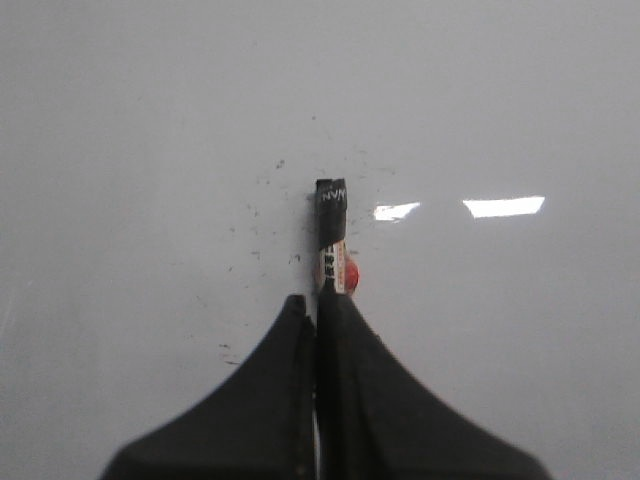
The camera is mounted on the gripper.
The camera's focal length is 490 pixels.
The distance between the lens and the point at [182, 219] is 0.35 m.
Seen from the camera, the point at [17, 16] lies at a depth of 0.36 m.
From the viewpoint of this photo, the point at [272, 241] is 0.35 m away.
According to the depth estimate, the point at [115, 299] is 0.35 m from the camera.
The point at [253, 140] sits 0.35 m from the camera.
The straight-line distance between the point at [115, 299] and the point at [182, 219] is 0.07 m.
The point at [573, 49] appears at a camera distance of 0.35 m.
